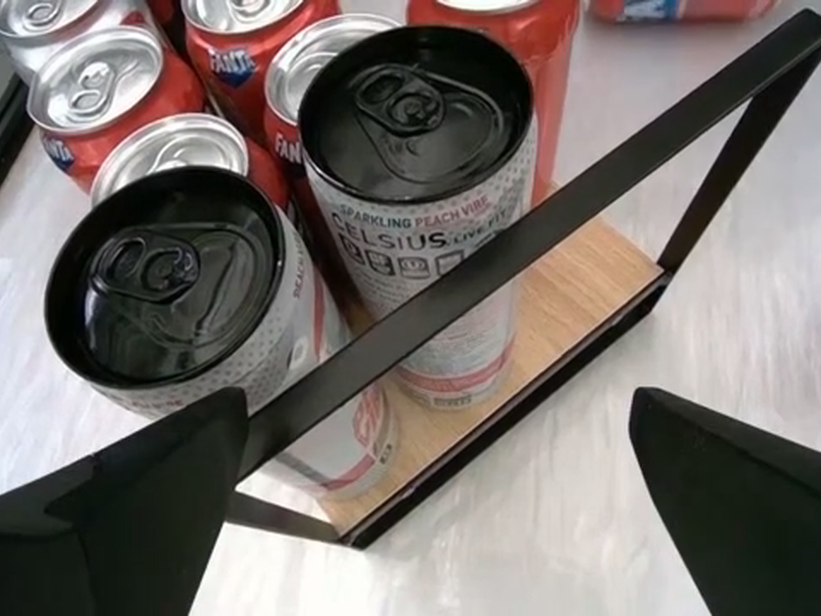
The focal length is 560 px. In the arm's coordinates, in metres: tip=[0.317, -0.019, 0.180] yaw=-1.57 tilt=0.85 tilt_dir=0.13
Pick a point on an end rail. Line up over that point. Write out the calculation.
End rail: at (567, 204)
Where the gripper would land: (458, 529)
Error right in the picture: about 0.033 m
Error up in the picture: about 0.051 m
Picture right, in the arm's axes = (cos(yaw), sin(yaw)) = (cos(-1.57), sin(-1.57)) = (0.001, -1.000)
Picture up, in the arm's axes = (-sin(yaw), cos(yaw)) = (1.000, 0.001)
Move = error right * picture right + error up * picture up = 0.033 * (0.001, -1.000) + 0.051 * (1.000, 0.001) = (0.051, -0.033) m
Target = tip + move = (0.317, -0.019) + (0.051, -0.033) = (0.368, -0.052) m
Length of the move = sqrt(0.051^2 + (-0.033)^2) = 0.061 m
Lined up before moving (within 0.02 m)? 0.061 >= 0.02, so no
